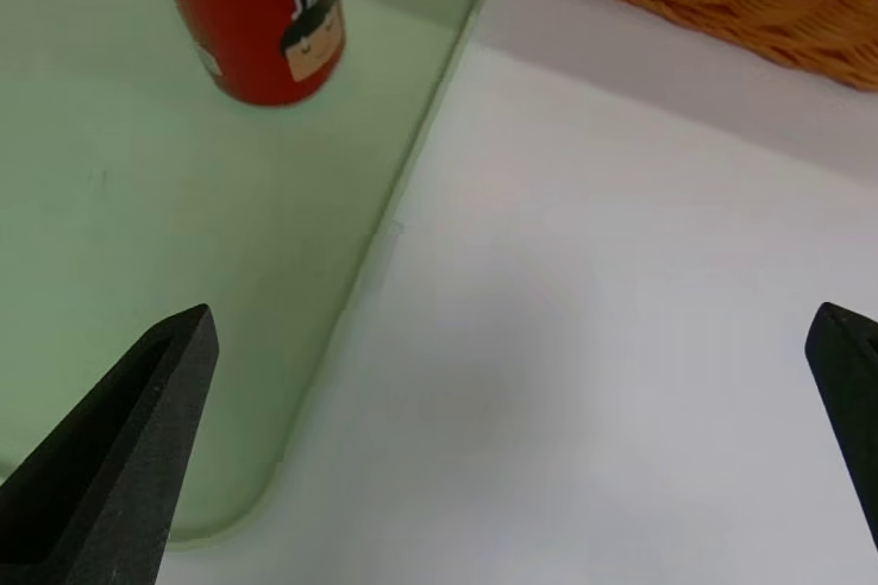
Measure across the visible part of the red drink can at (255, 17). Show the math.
Actual size: about 5.6 cm
Opposite edges: (183, 17), (343, 17)
Apparent size = 343 - 183 = 160 px
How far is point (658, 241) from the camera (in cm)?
29.8
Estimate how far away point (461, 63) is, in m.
0.31
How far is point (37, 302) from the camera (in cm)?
27.8
